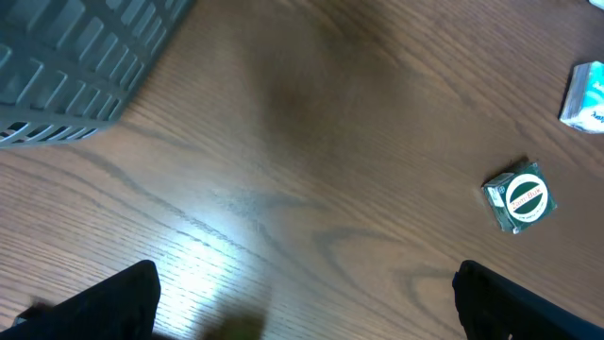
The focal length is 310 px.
Question: How far away from the viewer does the green packet at (518, 196) sit?
Answer: 35.1cm

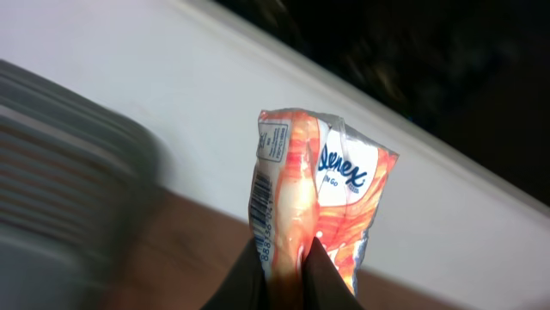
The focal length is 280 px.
Question: How far away from the viewer does the orange tissue pack at (314, 198) sit?
Answer: 8.0cm

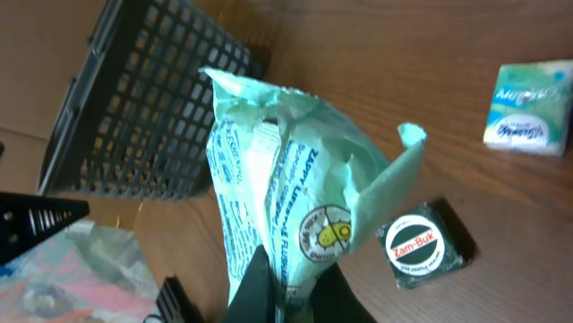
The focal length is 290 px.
Question: How far away from the viewer does the spot at (327, 171) sit?
Answer: 6.5cm

